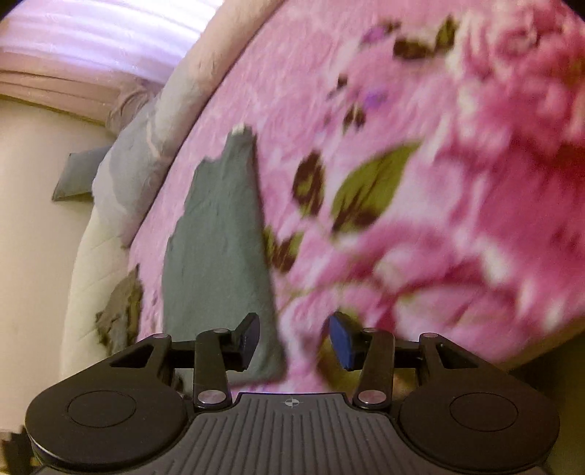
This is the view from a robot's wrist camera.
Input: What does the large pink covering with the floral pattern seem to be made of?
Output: Soft fabric
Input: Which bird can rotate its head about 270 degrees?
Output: An owl
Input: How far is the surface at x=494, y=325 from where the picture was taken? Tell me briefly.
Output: About 10.0 cm from the camera.
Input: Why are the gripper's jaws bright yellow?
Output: They aren't yellow; the gripper's jaws are black.
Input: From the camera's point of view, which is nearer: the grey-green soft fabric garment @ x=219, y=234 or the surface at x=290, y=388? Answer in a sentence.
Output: That would be the surface at x=290, y=388.
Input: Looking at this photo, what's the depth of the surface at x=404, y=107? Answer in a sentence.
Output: The surface at x=404, y=107 sits about 16.3 cm away.
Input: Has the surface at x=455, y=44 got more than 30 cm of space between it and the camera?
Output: No
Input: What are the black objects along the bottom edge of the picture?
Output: Gripper fingers or jaws
